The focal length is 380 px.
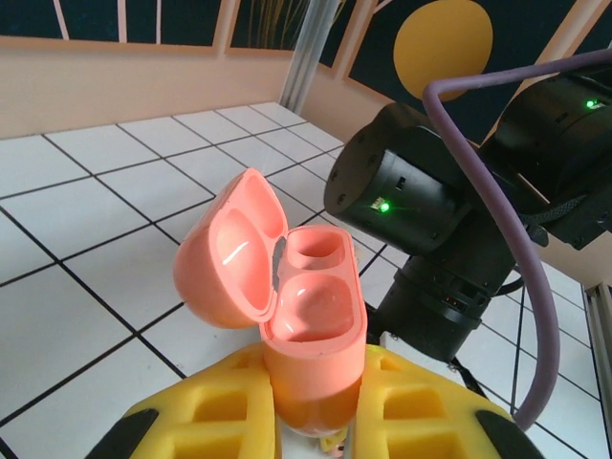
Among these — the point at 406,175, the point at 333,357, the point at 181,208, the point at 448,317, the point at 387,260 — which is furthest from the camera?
the point at 387,260

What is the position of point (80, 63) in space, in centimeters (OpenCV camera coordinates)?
(-26.7, -20.1, 44.8)

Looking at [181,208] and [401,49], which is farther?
[401,49]

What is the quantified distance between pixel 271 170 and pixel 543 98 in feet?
1.39

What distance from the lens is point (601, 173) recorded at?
172mm

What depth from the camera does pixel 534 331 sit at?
1.615ft

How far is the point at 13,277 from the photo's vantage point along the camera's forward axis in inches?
11.68

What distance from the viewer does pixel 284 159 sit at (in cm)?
63.5

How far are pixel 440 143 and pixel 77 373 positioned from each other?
27.4 cm

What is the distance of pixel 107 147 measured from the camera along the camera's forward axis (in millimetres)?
482

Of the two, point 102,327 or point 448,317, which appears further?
point 102,327

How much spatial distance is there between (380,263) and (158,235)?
0.891 feet

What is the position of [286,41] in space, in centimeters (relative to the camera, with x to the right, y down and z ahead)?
(-3.6, -38.5, 76.2)

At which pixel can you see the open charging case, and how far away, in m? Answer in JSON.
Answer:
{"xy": [311, 316], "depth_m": 0.083}

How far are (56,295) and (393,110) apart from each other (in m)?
0.29

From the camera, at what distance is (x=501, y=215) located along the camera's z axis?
0.432 ft

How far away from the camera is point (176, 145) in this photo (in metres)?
0.55

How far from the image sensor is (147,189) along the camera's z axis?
443 millimetres
